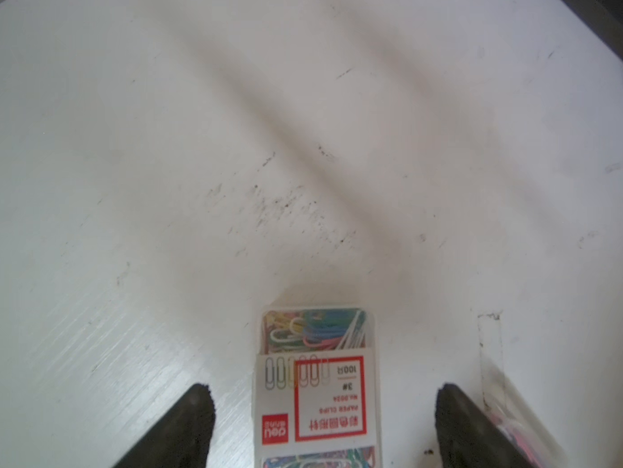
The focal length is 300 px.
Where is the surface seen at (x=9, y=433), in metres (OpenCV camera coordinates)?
(-0.128, 0.080, 0.135)

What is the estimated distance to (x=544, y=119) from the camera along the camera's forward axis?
6.54 inches

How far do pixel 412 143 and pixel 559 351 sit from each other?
0.419 feet

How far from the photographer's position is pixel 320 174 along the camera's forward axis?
155mm

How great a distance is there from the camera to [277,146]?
156mm

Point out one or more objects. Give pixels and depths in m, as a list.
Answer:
- counter (129, 195): 0.149 m

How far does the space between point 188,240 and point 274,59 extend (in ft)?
0.33

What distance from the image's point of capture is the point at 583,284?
155 millimetres

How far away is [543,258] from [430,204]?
0.223ft

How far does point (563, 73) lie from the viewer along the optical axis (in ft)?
0.56

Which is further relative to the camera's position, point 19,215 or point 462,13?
point 462,13

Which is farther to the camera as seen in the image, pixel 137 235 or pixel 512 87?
pixel 512 87

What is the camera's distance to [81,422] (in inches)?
5.38

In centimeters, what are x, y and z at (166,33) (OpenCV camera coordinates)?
(-7.6, -9.9, 16.0)

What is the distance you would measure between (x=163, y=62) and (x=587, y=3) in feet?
0.80

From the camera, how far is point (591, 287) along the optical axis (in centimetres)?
15.5

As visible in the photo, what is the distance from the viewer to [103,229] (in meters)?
0.15
